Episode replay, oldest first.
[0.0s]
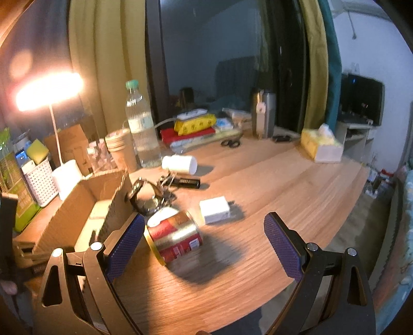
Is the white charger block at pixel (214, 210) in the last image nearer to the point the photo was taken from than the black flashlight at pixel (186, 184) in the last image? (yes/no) yes
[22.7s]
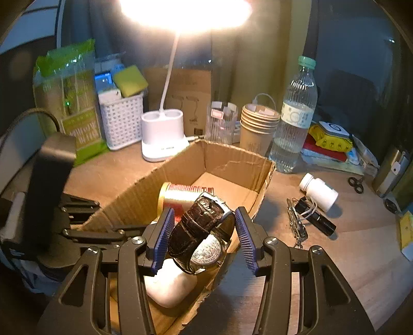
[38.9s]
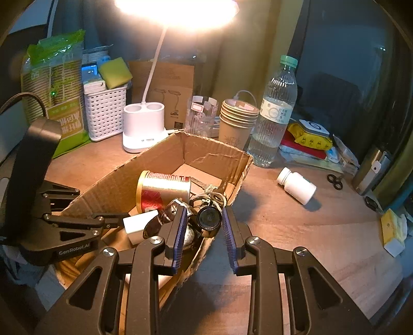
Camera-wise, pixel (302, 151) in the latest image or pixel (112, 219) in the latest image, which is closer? Pretty sure it's pixel (112, 219) in the latest image.
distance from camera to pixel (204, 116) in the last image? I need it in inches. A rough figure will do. Approximately 11 inches.
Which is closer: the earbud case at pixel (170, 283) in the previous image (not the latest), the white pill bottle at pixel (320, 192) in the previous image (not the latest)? the earbud case
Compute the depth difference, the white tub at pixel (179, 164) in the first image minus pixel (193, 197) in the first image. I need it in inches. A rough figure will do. It's 2 inches farther away.
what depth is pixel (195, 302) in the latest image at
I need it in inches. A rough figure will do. Looks like 5 inches.
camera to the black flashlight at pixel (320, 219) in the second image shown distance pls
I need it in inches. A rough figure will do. 8 inches or so.
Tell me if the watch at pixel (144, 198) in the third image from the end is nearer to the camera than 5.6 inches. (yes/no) no
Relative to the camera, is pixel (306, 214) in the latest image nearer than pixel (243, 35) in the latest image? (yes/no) yes
